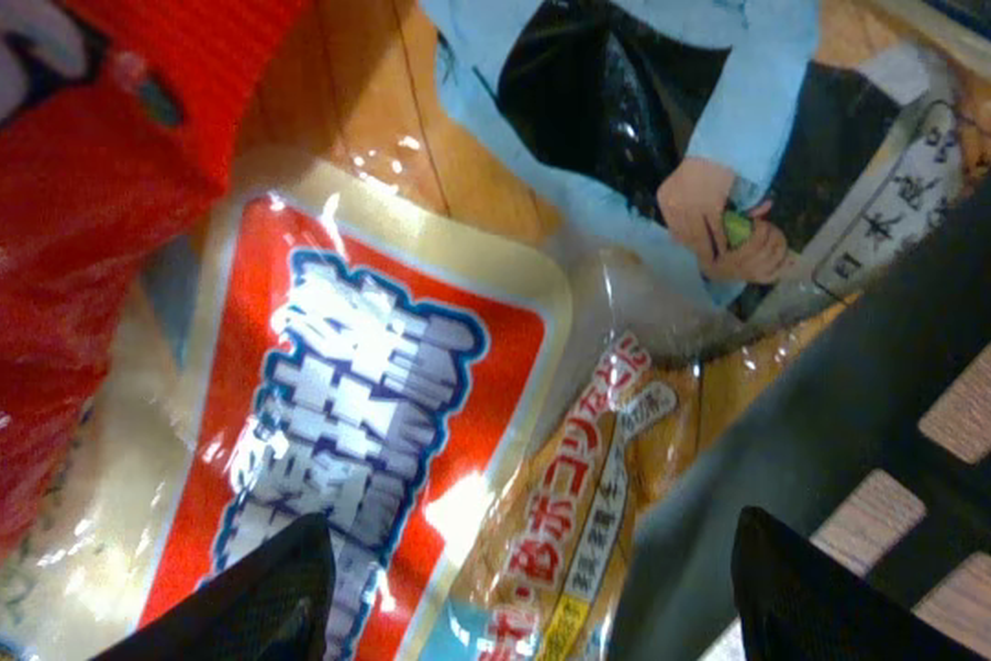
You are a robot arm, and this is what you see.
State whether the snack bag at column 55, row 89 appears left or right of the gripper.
left

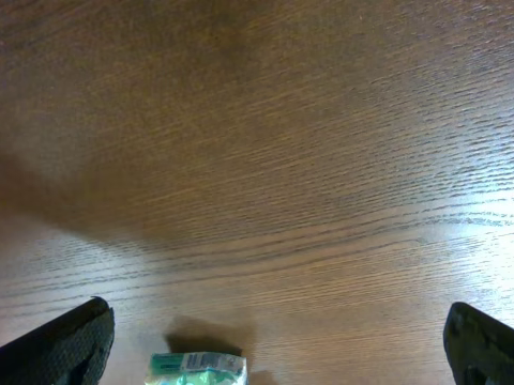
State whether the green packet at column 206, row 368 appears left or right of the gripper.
left

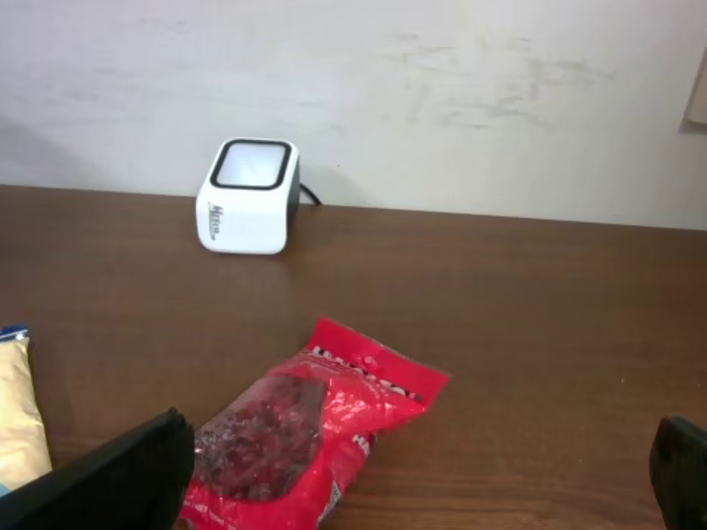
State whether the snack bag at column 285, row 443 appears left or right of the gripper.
left

